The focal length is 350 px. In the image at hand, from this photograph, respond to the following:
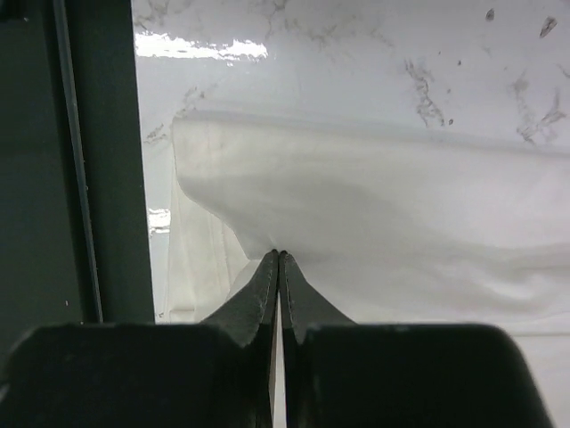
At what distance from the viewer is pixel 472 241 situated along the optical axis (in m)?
0.206

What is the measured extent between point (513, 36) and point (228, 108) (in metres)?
0.158

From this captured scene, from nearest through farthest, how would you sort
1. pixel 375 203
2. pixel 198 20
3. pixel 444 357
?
1. pixel 444 357
2. pixel 198 20
3. pixel 375 203

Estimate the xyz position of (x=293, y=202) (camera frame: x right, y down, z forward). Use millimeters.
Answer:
(6, -7, 192)

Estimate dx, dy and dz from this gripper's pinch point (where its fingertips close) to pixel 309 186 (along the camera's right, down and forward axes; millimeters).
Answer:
(16, -36, 42)

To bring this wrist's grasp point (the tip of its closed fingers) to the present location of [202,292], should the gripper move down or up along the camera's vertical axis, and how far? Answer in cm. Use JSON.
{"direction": "down", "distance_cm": 2.5}

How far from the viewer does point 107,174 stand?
0.608 feet

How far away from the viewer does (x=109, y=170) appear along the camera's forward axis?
18.5 centimetres

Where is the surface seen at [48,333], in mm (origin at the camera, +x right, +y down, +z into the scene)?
(-23, 12, 34)

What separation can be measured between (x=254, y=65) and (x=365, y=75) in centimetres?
5.9

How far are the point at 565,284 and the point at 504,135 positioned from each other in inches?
3.99

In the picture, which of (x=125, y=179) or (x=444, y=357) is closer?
(x=444, y=357)

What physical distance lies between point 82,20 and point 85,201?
0.297 ft

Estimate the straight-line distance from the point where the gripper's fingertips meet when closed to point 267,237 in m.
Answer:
0.048

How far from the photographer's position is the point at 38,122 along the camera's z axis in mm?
174

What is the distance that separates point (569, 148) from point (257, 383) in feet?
0.784

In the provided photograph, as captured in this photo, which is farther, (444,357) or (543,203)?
(543,203)

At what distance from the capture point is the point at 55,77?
172 mm

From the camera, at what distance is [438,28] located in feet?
0.594

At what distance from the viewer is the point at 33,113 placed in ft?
0.568

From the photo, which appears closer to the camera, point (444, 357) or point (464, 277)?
point (444, 357)

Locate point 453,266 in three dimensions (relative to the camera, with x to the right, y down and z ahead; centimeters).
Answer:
(10.2, 3.1, 20.8)

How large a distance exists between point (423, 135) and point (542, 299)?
0.129m

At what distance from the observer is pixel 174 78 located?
6.95 inches

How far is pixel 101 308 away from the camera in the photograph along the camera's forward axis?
0.205m

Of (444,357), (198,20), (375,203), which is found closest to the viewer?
(444,357)

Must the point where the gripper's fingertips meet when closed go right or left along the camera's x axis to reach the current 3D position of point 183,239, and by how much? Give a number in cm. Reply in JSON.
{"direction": "left", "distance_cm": 5.5}
